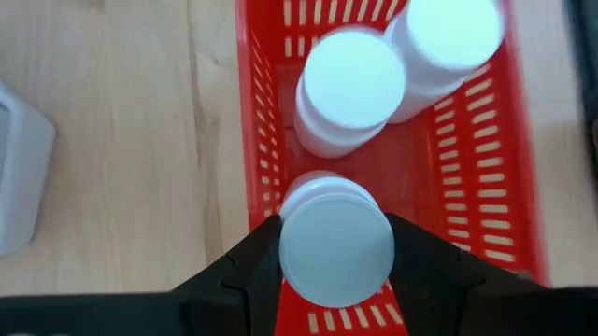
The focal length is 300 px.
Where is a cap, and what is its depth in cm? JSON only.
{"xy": [337, 245], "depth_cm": 9.1}
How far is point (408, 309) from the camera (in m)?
0.08
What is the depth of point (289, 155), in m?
0.17
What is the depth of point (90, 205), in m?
0.17
